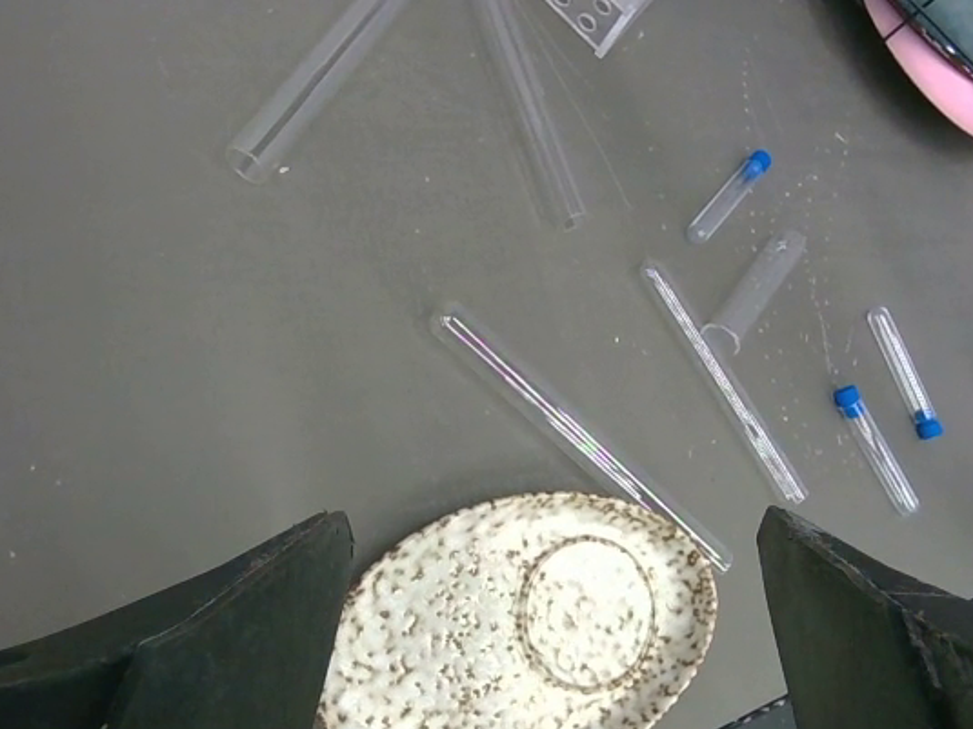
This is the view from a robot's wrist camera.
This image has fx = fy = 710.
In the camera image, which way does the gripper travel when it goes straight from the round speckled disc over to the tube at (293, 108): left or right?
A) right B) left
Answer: B
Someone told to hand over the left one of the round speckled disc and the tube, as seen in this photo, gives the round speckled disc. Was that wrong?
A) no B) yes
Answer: B
